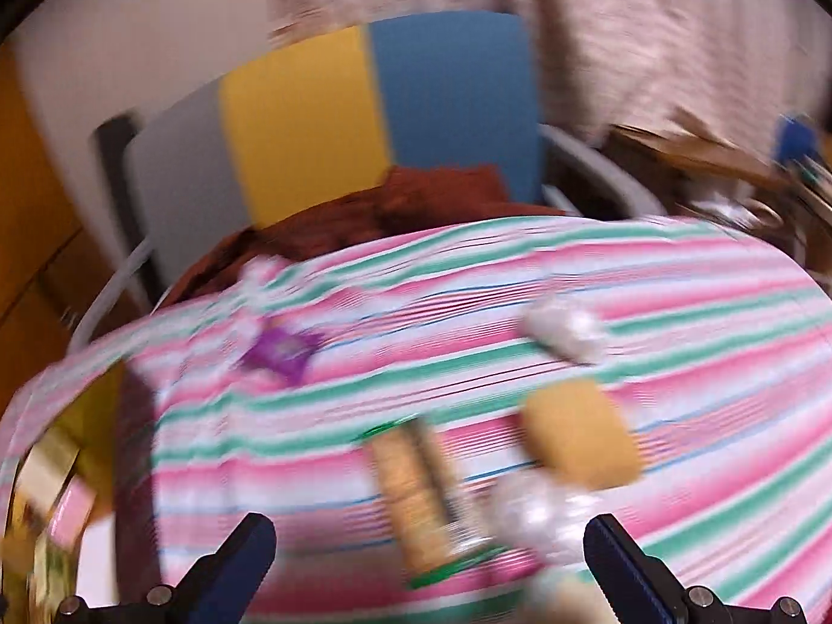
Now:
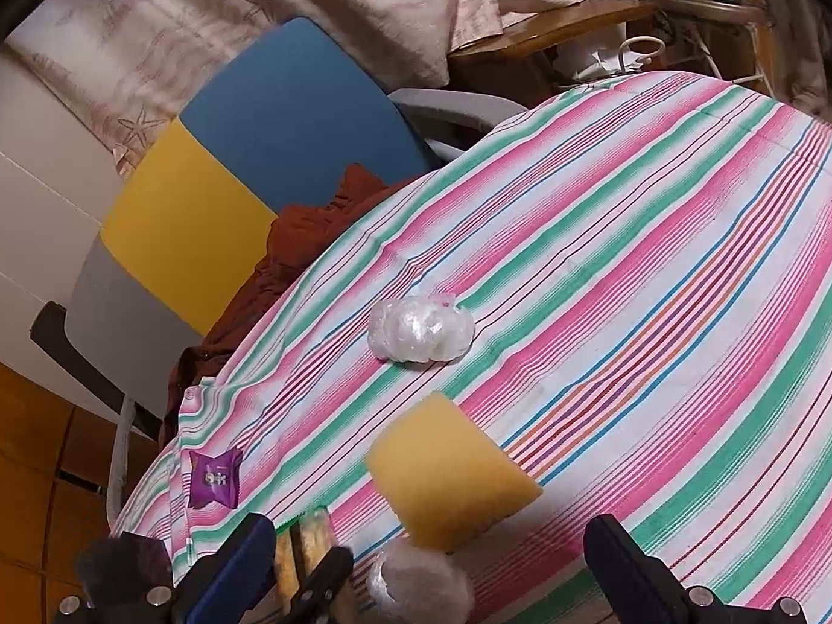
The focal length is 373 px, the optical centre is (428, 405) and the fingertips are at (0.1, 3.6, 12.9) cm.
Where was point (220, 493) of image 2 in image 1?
[291, 367]
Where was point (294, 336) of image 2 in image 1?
[422, 272]
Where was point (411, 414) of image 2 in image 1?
[564, 386]
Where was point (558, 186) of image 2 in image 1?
[683, 289]
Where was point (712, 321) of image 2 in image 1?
[756, 429]
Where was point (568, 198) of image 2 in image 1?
[687, 301]
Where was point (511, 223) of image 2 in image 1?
[645, 294]
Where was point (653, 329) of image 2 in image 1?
[722, 414]
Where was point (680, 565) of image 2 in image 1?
[706, 563]
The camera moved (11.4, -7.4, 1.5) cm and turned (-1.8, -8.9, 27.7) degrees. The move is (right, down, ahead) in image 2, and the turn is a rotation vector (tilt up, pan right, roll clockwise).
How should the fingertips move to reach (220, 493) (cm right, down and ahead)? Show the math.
Match in image 1: (291, 367)
Lens distortion: too large to triangulate
Depth ≈ 29.3 cm
Right of the camera ≈ -18.9 cm
Down from the camera ≈ 8.0 cm
Offset = (right, down, depth) - fingertips = (-18.9, 8.0, 29.3) - (0.1, 3.6, 12.9) = (-19.0, 4.4, 16.4) cm
If I closed now, would that point be between the fingertips? no
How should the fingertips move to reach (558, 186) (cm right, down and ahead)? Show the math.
Match in image 1: (683, 289)
Lens distortion: too large to triangulate
Depth ≈ 24.7 cm
Right of the camera ≈ 10.4 cm
Down from the camera ≈ -17.6 cm
Offset = (right, down, depth) - fingertips = (10.4, -17.6, 24.7) - (0.1, 3.6, 12.9) = (10.3, -21.2, 11.8) cm
If I closed now, would that point be between the fingertips? no
